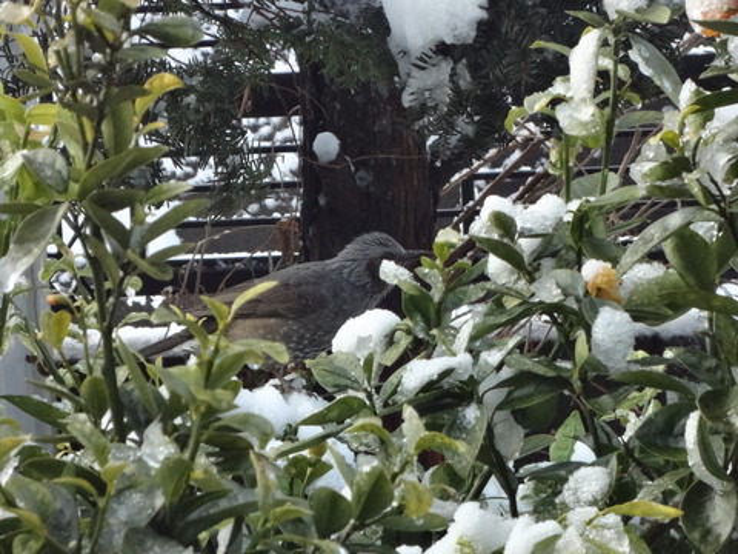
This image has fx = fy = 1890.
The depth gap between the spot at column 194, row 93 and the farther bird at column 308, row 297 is 0.27 meters.
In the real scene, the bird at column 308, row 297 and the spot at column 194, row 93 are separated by 0.32 meters, point to point.
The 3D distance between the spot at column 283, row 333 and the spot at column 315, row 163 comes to 0.19 meters.
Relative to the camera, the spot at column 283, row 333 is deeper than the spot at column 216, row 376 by 0.87 meters.
